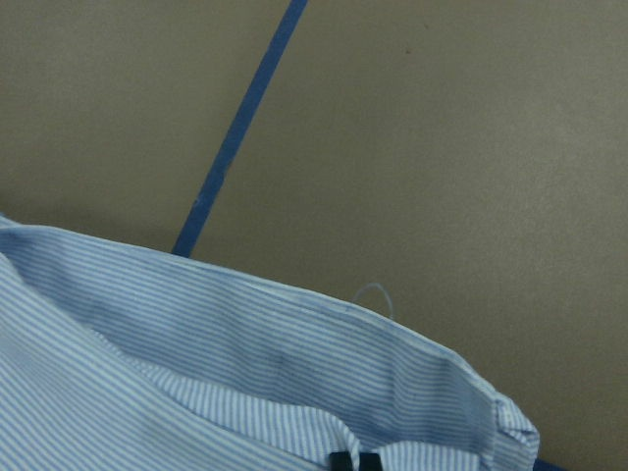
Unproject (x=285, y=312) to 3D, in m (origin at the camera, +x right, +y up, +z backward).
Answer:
(-0.014, -0.037, -0.216)

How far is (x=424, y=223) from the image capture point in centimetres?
22.6

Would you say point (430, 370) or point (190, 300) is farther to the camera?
point (190, 300)

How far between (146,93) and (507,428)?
0.25m

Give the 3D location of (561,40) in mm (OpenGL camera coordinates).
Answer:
(140, 110, -257)

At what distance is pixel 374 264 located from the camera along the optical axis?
0.722 ft

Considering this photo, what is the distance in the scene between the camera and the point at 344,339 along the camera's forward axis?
21.0cm

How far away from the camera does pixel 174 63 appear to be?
26.7cm

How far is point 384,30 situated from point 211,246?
160 mm

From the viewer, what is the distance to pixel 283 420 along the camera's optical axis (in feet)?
0.63

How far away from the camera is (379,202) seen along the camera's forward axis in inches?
9.09

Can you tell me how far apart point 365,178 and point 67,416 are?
6.97 inches

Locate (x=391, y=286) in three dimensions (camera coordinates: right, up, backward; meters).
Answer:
(0.036, -0.025, -0.216)

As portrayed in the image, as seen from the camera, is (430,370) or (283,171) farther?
(283,171)

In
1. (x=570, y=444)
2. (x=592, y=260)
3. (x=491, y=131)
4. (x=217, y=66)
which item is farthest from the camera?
(x=217, y=66)

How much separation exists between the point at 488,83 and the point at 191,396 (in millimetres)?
221

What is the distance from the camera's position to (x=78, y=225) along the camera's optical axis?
23.7 centimetres

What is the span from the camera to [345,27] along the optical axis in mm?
268

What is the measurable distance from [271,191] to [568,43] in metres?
0.19

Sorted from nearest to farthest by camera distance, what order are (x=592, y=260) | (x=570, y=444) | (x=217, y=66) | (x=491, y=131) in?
1. (x=570, y=444)
2. (x=592, y=260)
3. (x=491, y=131)
4. (x=217, y=66)

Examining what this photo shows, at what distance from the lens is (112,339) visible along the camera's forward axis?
22.6 centimetres

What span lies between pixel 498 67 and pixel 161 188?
197mm

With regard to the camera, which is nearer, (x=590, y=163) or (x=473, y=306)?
(x=473, y=306)
